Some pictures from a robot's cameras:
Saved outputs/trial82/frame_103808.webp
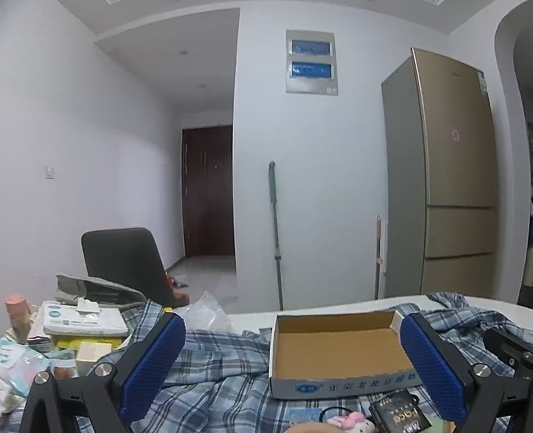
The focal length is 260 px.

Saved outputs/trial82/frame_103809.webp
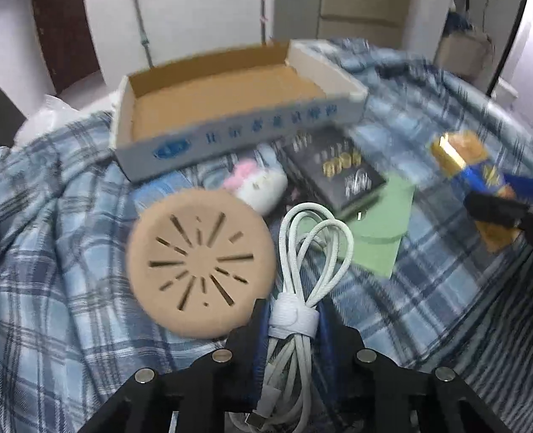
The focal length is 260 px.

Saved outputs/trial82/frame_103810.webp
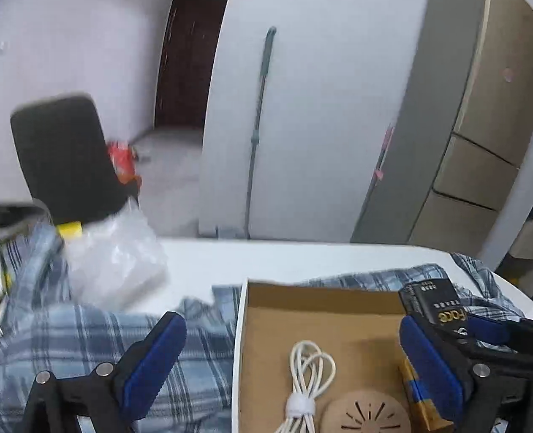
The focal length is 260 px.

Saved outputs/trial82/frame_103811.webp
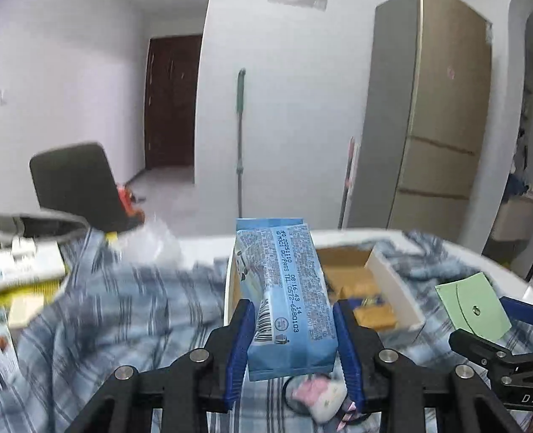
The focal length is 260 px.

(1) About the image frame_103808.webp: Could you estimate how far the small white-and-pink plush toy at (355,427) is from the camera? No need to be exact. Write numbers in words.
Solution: Nineteen centimetres
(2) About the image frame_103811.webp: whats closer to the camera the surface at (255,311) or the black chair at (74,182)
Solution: The surface at (255,311)
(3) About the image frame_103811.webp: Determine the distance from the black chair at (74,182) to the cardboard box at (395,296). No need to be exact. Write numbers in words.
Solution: Ninety-eight centimetres
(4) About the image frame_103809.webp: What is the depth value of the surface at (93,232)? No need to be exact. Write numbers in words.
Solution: Sixteen centimetres
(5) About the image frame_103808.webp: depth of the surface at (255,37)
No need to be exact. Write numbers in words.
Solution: One hundred forty-three centimetres
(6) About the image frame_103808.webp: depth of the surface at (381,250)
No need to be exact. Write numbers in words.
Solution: One hundred fifty-one centimetres
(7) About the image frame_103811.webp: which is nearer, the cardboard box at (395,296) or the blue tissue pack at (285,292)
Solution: The blue tissue pack
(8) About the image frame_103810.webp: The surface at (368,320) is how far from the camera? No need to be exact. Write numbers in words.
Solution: Twenty-six centimetres
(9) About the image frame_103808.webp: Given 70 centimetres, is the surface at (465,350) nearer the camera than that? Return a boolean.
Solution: True
